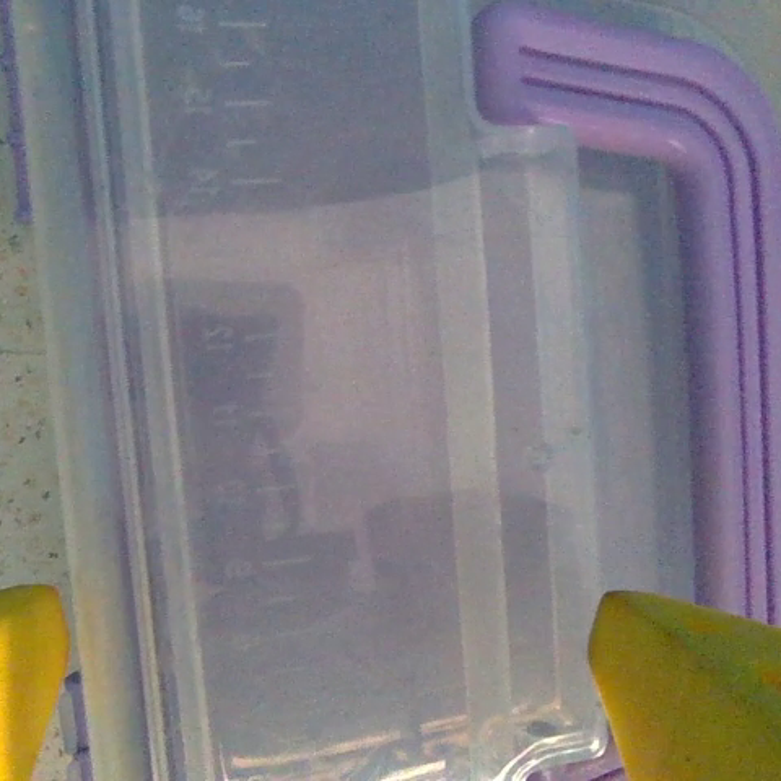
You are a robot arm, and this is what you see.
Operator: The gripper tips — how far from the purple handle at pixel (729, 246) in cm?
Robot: My estimate: 23.3 centimeters.
